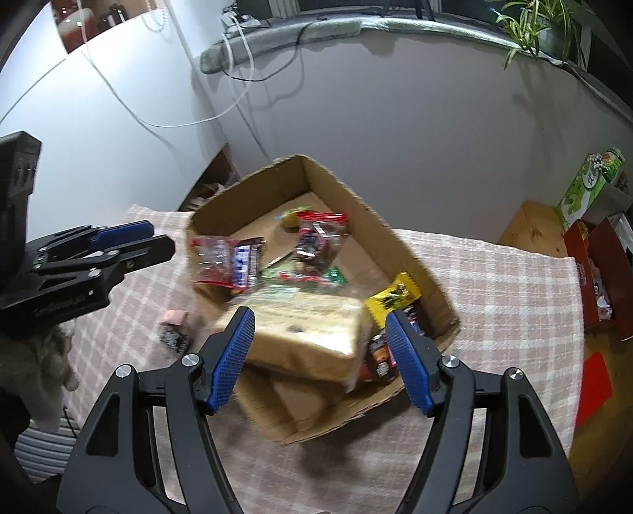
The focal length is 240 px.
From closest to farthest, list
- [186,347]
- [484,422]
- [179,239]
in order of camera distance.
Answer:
[484,422] → [186,347] → [179,239]

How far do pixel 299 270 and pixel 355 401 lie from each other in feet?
0.44

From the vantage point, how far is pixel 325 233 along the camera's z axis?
250 millimetres

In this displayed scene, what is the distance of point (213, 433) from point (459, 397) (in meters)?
0.24

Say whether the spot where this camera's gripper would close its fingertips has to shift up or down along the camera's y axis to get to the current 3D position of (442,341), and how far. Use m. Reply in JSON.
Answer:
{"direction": "down", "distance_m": 0.035}

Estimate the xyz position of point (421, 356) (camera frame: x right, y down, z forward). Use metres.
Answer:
(0.038, 0.039, 0.078)

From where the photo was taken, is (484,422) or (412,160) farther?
(412,160)

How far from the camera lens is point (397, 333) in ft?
0.32

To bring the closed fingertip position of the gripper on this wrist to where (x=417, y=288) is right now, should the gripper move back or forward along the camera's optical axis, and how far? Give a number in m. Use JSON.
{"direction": "forward", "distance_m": 0.067}

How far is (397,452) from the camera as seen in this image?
0.15 m

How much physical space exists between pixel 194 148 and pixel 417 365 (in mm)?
718

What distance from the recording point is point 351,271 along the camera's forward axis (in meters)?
0.25

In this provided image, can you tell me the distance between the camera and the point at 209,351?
81mm

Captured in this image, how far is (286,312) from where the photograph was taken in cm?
16.9

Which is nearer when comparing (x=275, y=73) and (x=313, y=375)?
(x=313, y=375)

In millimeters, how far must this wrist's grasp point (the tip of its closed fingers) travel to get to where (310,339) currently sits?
28

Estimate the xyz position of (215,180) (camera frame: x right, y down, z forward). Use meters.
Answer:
(-0.364, -0.249, 0.788)

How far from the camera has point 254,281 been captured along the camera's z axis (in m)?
0.24

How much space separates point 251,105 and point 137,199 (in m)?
0.39

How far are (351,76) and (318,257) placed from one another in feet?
1.47

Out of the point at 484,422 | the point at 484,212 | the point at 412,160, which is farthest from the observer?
the point at 484,212

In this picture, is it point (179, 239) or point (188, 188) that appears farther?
point (188, 188)

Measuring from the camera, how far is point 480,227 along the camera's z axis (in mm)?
704

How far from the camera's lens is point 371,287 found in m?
0.24

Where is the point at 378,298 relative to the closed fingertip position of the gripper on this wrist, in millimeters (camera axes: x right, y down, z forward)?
(50, 4, 69)

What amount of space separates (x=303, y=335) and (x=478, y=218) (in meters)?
0.77

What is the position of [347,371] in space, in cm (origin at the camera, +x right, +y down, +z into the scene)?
(1.9, 7.6, 13.8)
